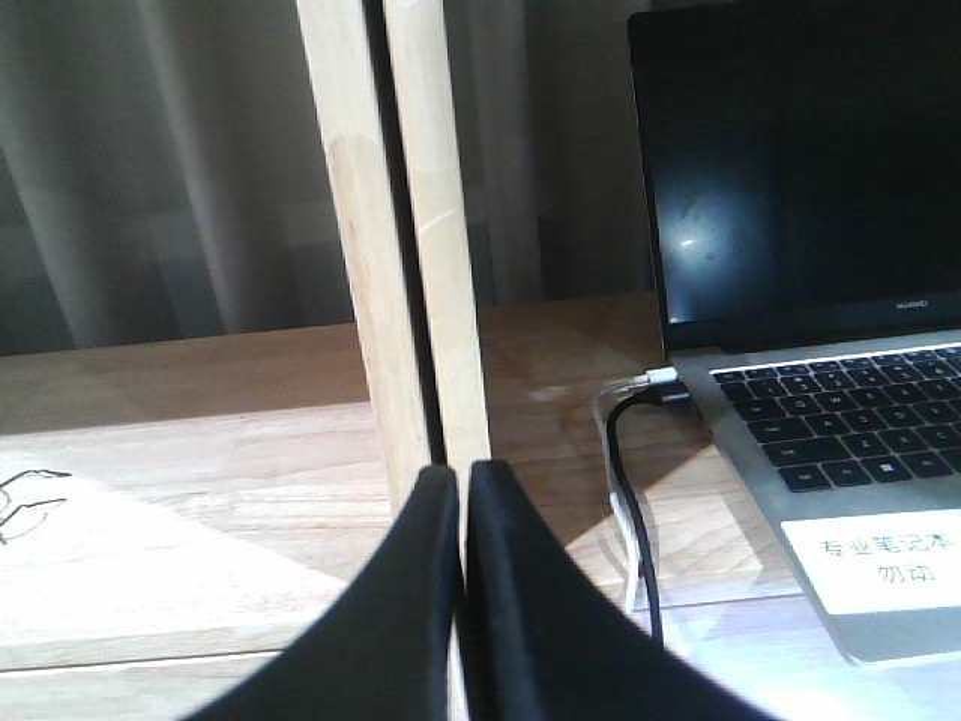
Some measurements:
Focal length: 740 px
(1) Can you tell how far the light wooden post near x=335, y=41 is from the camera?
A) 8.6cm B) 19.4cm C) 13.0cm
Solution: B
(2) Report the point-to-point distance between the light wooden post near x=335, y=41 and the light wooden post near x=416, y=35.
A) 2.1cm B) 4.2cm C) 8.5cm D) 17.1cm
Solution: A
